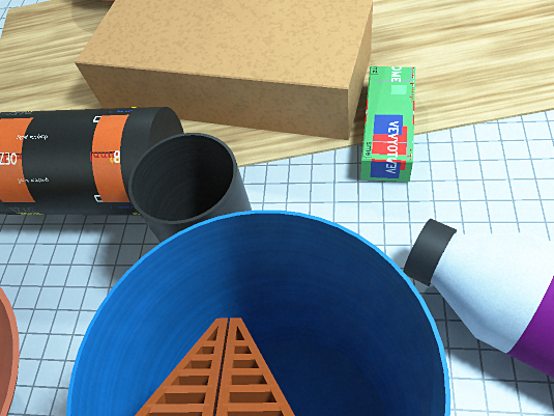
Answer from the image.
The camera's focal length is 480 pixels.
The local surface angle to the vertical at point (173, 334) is 2 degrees.
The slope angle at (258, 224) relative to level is 90 degrees.
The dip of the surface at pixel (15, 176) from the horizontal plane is 51 degrees.
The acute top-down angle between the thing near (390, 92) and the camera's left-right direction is 81 degrees.
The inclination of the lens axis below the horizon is 57 degrees.
